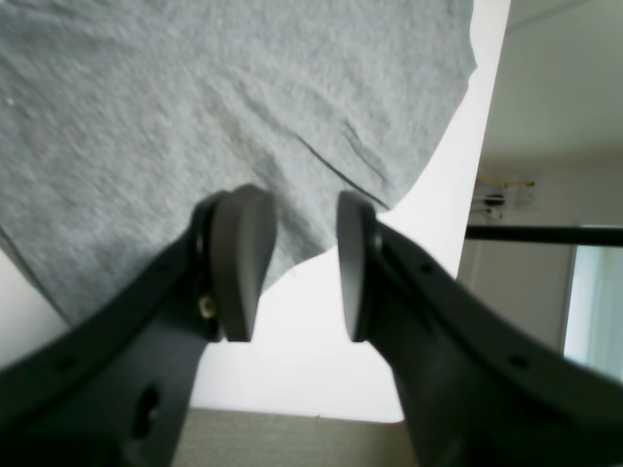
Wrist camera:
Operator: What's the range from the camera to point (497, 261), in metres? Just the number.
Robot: 1.653
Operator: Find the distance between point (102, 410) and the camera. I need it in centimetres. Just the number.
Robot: 5.5
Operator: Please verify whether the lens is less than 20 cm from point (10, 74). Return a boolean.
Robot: true
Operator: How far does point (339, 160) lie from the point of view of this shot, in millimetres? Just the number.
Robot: 244
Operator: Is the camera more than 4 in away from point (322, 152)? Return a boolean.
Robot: true
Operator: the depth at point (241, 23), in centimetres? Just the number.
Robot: 20.1
